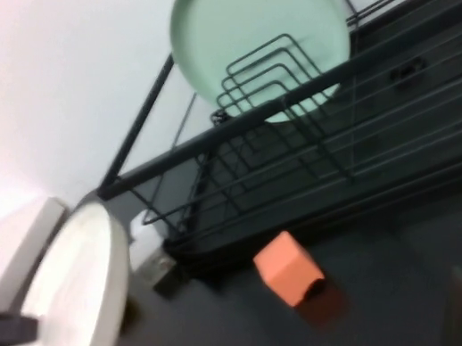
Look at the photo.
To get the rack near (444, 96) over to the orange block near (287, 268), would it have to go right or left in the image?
left
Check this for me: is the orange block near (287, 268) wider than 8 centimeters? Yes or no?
no
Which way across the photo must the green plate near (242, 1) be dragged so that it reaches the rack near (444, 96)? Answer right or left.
right
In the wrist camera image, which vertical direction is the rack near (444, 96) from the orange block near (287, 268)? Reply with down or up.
up
